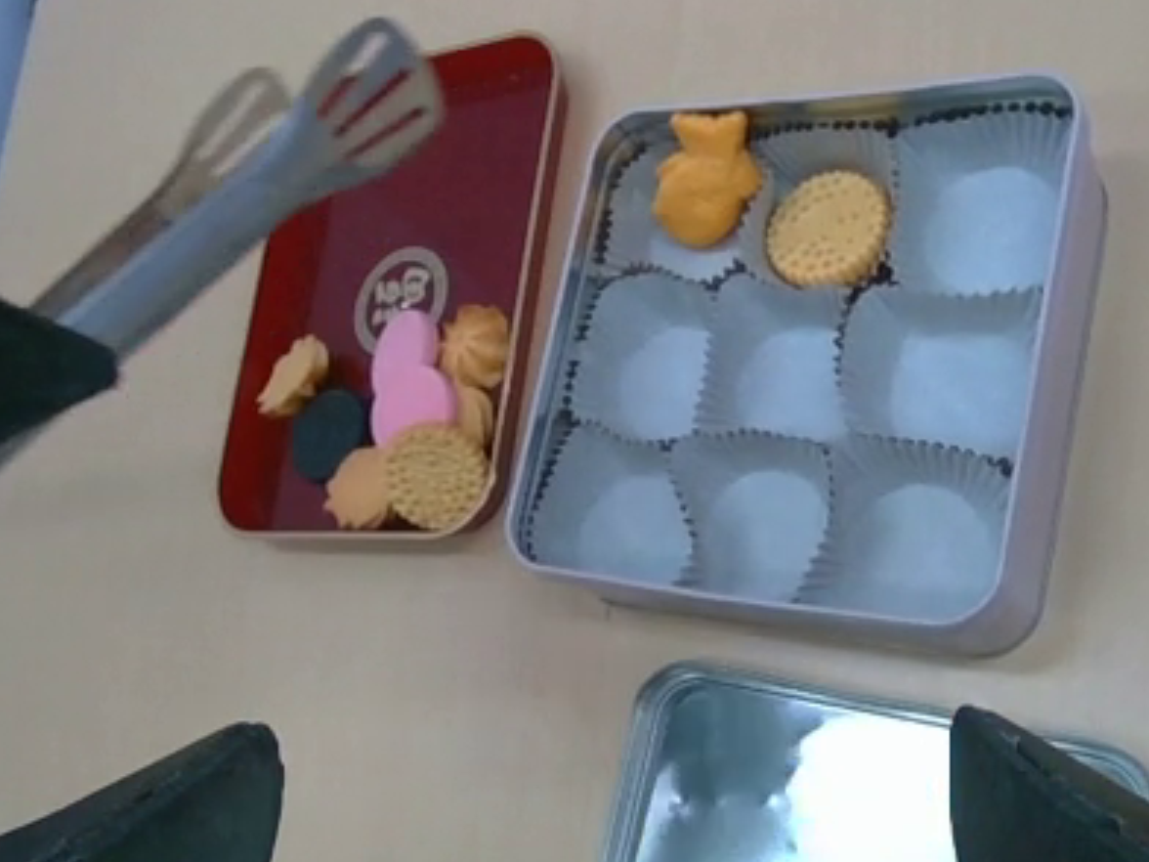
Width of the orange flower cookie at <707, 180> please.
3.9 cm
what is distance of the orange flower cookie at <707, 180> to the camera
43.7 cm
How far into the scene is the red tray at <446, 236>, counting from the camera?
54.6 cm
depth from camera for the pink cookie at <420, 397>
49.5 cm
